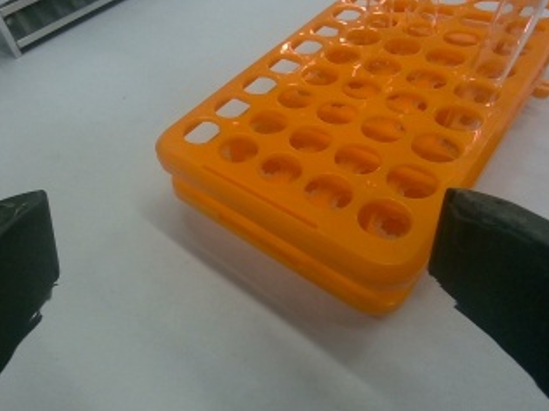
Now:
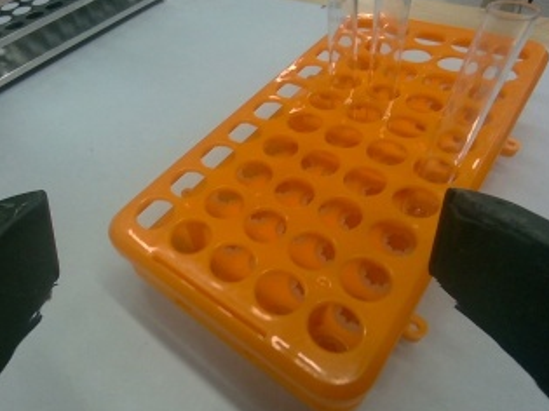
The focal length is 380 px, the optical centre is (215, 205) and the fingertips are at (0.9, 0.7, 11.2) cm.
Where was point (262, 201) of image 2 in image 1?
[306, 120]
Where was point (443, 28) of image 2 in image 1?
out of view
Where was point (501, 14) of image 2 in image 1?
out of view
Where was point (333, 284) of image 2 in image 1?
[381, 186]
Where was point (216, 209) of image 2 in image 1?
[262, 127]
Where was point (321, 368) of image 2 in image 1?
[370, 252]
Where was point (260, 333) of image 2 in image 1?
[310, 225]
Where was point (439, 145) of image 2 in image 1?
[478, 72]
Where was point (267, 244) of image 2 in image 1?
[313, 154]
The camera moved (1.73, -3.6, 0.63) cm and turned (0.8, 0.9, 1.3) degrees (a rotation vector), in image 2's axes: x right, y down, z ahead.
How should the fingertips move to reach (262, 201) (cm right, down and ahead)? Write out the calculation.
Match in image 1: (306, 120)
Lens distortion: small
With the camera's turn undone = (306, 120) rotated by (-0.8, -0.9, -1.3) degrees = (298, 124)
Parallax in y = 124 - 201 = -77 px
Pixels from centre = 124 - 205 = -81 px
Depth = (focal length × move down - pixels from centre × move ahead) / parallax = (380 × (-3.6) - (-81) × 0.63) / (-77) = (-1368 - (-51.03)) / (-77) = -1316.97 / (-77) = 17.1 cm
Right of the camera = (x - centre x) × depth / focal length = (262 - 215) × 17.1 / 380 = 2.1 cm
Down from the camera = (y - centre y) × depth / focal length = (201 - 205) × 17.1 / 380 = -0.2 cm
Offset = (right, down, depth) - fingertips = (2.1, -0.2, 17.1) - (0.9, 0.7, 11.2) = (1.2, -0.9, 5.9) cm
Would closing now pinch that exact spot? no
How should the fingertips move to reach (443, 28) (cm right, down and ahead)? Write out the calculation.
Match in image 1: out of view, so can't triangulate
Depth by eye ≈ 24.5 cm
Right of the camera ≈ 14.9 cm
Down from the camera ≈ -11.5 cm
Offset = (right, down, depth) - fingertips = (14.9, -11.5, 24.5) - (0.9, 0.7, 11.2) = (14.0, -12.2, 13.3) cm
Would closing now pinch that exact spot? no
